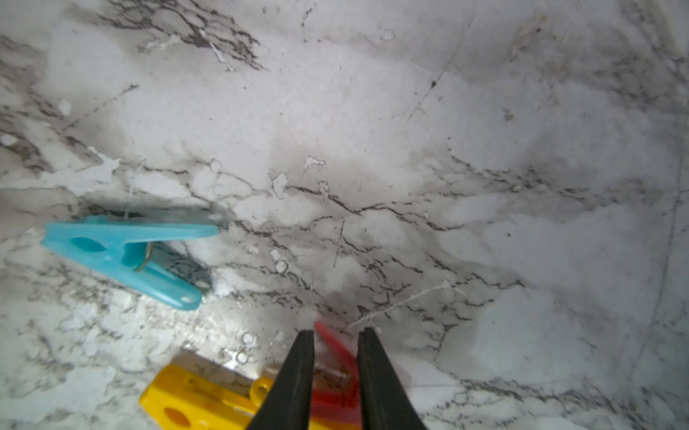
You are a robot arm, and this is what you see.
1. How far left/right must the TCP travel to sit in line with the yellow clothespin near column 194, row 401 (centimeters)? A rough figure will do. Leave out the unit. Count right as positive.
-5
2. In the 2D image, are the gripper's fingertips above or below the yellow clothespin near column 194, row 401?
above
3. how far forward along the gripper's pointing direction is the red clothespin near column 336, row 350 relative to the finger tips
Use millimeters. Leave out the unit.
7
